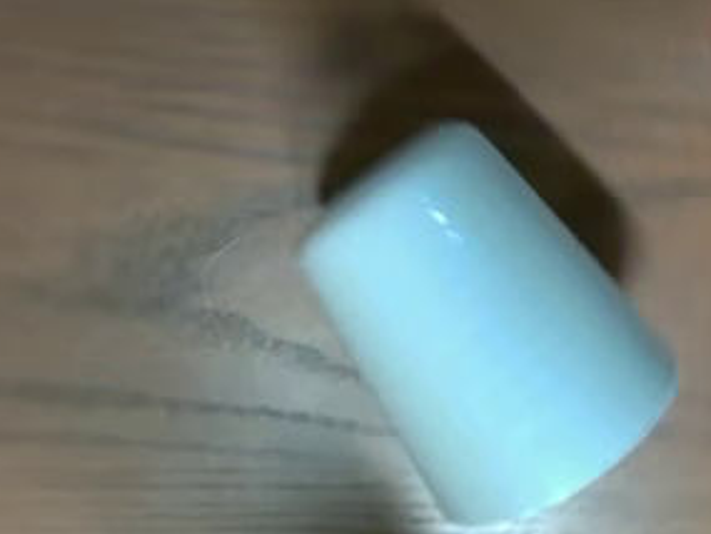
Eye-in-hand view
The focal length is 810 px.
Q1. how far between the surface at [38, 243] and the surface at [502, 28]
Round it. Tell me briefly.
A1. 6 in or so.

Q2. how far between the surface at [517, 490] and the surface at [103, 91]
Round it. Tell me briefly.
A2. 6 in or so.

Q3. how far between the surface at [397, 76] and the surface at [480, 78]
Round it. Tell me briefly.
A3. 1 in or so.

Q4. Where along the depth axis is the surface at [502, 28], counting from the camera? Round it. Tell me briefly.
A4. Somewhere near 9 in.

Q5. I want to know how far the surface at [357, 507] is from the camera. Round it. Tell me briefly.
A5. About 11 in.

